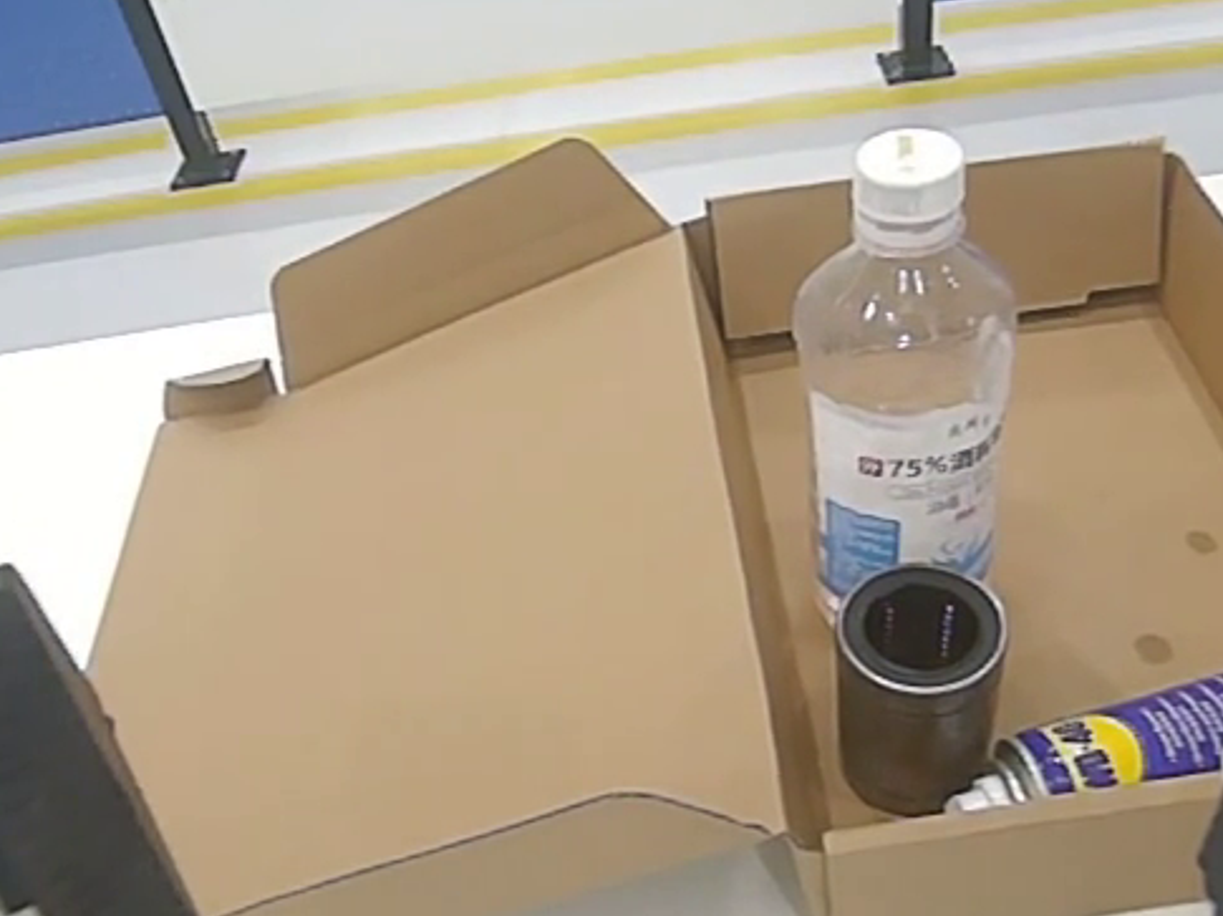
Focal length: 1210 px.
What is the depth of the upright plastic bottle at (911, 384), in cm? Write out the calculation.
True size ~ 13.5 cm
Endpoints: (886, 133), (930, 565)
Size in pixels = sqrt((930 - 886)**2 + (565 - 133)**2) = 434 px
Distance = focal length * true size / size in pixels = 1210 * 13.5 / 434 = 37.6 cm
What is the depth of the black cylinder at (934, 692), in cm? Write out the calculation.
True size ~ 4.7 cm
Endpoints: (835, 692), (999, 692)
Size in pixels = 999 - 835 = 164 px
Distance = focal length * true size / size in pixels = 1210 * 4.7 / 164 = 34.7 cm
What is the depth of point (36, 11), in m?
2.272
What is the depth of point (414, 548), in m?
0.457
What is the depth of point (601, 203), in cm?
52.7
